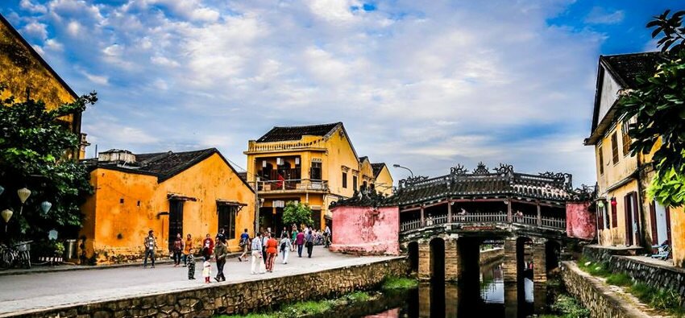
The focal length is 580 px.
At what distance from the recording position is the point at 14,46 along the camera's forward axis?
20188 millimetres

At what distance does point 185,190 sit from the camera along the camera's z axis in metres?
24.5

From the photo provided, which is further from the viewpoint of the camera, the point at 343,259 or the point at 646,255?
the point at 343,259

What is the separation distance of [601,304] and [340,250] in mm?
19180

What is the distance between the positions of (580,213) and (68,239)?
21548 mm

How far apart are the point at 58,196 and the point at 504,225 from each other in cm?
1893

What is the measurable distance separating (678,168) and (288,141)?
3492cm

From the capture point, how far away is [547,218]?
27844mm

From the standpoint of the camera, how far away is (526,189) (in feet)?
91.6

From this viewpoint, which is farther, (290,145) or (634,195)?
(290,145)

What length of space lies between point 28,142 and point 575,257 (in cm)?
2200

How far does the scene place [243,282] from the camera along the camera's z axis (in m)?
14.9

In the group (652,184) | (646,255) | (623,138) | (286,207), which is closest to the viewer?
(652,184)

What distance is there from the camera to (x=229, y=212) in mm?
27297

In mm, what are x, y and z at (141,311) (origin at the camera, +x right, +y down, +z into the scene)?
(-4005, 3050, 11586)

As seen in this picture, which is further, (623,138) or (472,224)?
(472,224)

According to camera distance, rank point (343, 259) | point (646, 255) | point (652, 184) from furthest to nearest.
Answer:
point (343, 259)
point (646, 255)
point (652, 184)

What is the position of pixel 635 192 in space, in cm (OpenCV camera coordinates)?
(836, 97, 1659)

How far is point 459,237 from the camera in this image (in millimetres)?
28297

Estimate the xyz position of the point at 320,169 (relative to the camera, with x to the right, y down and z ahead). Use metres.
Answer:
(-1.51, 0.71, 39.69)

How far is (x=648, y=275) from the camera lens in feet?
36.4

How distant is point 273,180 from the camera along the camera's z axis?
40.2m

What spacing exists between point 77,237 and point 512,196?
1874 cm
